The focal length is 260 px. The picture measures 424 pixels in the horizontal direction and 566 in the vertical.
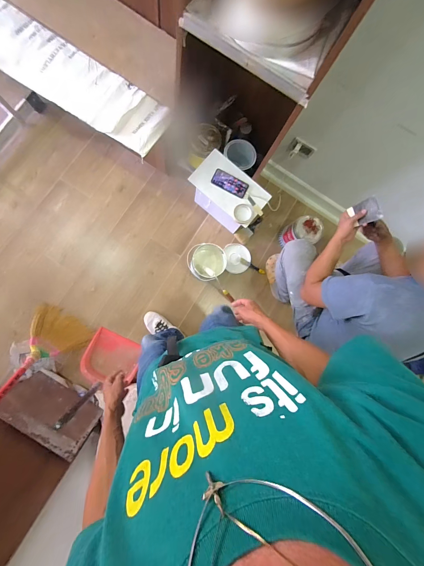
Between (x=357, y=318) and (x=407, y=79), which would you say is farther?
(x=407, y=79)

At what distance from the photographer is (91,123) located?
1025 millimetres

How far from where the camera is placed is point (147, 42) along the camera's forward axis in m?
1.083

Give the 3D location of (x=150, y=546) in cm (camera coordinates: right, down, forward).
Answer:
(-4.5, 19.0, 19.6)

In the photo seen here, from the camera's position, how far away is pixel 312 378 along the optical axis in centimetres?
47.4

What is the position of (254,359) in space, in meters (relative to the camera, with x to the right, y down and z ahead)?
(0.056, 0.101, 0.355)

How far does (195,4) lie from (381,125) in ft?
3.133

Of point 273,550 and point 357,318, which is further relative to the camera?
point 357,318

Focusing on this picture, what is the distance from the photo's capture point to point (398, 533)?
0.156m

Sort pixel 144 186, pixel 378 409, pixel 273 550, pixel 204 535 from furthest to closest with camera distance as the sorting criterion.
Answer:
pixel 144 186 → pixel 378 409 → pixel 204 535 → pixel 273 550

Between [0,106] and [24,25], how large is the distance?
435 millimetres

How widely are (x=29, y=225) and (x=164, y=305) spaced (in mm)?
843

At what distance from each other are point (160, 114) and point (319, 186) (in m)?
0.960

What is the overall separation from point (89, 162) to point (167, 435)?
62.04 inches

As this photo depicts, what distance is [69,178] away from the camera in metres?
1.416

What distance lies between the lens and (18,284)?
4.273ft

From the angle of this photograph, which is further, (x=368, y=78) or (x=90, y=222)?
(x=90, y=222)

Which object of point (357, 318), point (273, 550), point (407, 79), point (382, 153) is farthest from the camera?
point (382, 153)

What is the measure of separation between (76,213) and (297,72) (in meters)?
1.213

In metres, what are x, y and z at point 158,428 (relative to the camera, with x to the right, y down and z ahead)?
(-0.067, 0.179, 0.329)

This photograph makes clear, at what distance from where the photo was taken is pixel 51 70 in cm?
104.7

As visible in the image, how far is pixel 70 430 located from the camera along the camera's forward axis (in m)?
1.105

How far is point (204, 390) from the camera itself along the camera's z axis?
325 mm
